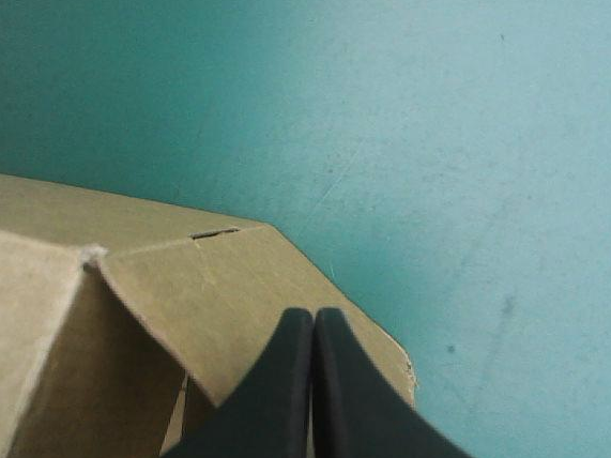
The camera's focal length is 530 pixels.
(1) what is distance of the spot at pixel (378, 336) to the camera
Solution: The distance from the camera to the spot at pixel (378, 336) comes out to 28.1 centimetres.
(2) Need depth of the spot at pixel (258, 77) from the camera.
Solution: The distance from the camera to the spot at pixel (258, 77) comes out to 30.0 centimetres.
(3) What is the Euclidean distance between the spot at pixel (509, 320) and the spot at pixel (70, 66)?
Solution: The distance from the spot at pixel (509, 320) to the spot at pixel (70, 66) is 28.9 centimetres.
